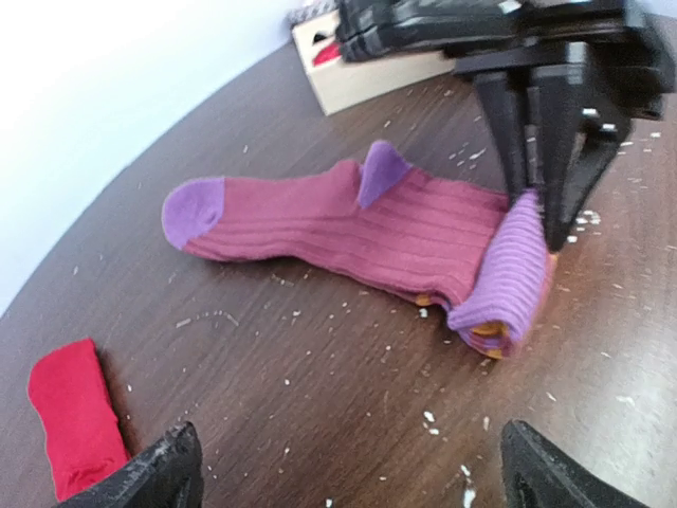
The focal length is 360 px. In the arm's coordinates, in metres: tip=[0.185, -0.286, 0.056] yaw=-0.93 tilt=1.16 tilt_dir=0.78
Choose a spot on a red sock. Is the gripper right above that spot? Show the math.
Red sock: pixel (67, 385)
Where the gripper would land: (389, 466)
Offset right in the picture ≈ -0.238 m
Offset up in the picture ≈ 0.038 m
Picture right, in the arm's axes = (cos(yaw), sin(yaw)) = (cos(-0.93), sin(-0.93)) = (0.598, -0.802)
Picture up, in the arm's axes = (-sin(yaw), cos(yaw)) = (0.802, 0.598)
Move = offset right * picture right + offset up * picture up = -0.238 * (0.598, -0.802) + 0.038 * (0.802, 0.598) = (-0.112, 0.214) m
New position = tip + move = (0.185, -0.286) + (-0.112, 0.214) = (0.073, -0.072) m
Length of the move = sqrt((-0.112)^2 + 0.214^2) = 0.242 m
Lined up (within 0.02 m)? 0.242 >= 0.02, so no
